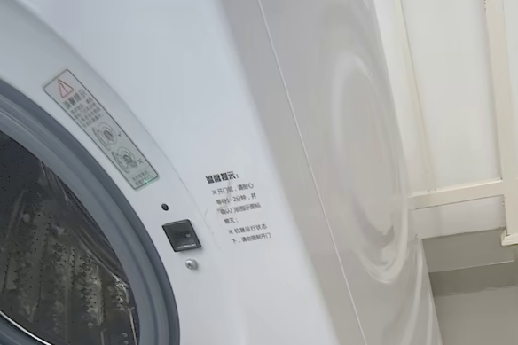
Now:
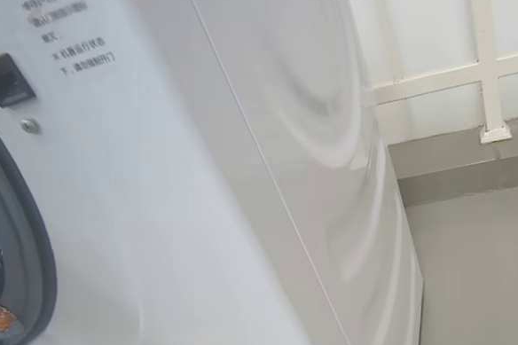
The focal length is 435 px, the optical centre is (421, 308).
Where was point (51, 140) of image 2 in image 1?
[205, 274]
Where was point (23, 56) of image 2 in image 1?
[202, 224]
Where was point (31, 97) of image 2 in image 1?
[198, 246]
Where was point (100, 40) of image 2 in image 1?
[264, 225]
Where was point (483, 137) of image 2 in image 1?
[504, 240]
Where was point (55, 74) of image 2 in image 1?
[226, 240]
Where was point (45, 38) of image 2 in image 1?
[226, 220]
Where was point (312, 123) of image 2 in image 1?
[377, 254]
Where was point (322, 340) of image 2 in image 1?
out of view
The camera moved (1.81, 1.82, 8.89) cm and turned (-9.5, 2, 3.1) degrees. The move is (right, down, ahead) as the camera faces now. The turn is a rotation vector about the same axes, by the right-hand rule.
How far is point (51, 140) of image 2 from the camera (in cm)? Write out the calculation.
Match in image 1: (205, 274)
Lens distortion: too large to triangulate
Estimated depth: about 22.1 cm
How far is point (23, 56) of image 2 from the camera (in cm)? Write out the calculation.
Match in image 1: (202, 224)
Lens distortion: too large to triangulate
Estimated depth: about 19.4 cm
